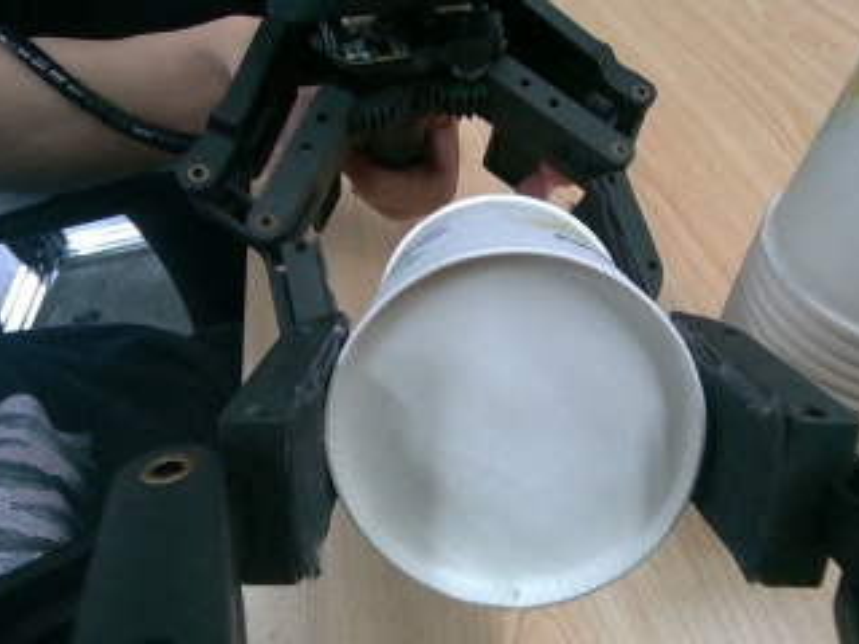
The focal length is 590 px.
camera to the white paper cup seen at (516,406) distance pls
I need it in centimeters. In this image, the depth of the white paper cup seen at (516,406) is roughly 8.1 cm.
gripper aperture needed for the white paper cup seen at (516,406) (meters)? The physical width of the white paper cup seen at (516,406) comes out to 0.051 m.
